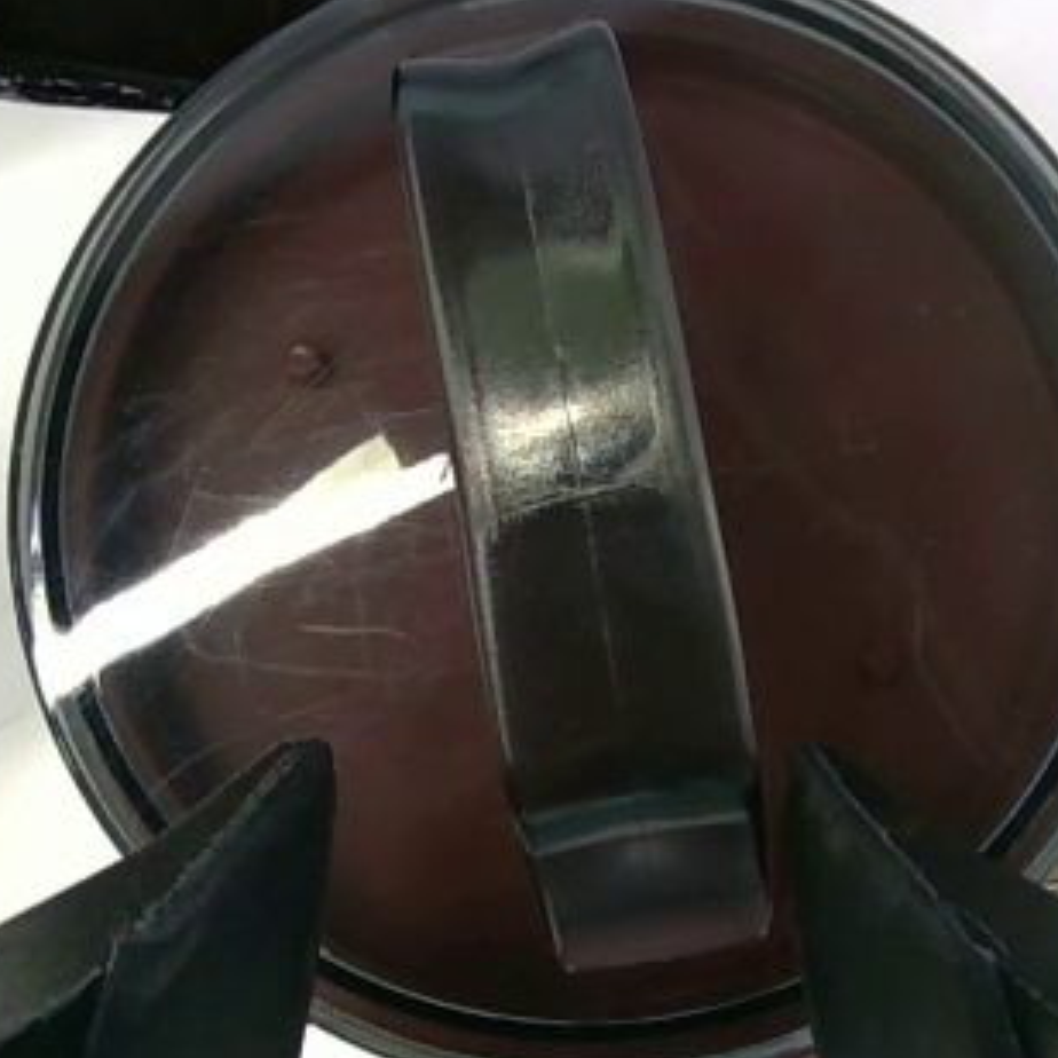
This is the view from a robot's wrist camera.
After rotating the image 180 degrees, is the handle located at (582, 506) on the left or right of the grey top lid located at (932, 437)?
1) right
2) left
1)
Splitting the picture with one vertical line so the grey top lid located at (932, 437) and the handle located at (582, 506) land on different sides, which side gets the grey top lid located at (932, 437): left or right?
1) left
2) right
2)
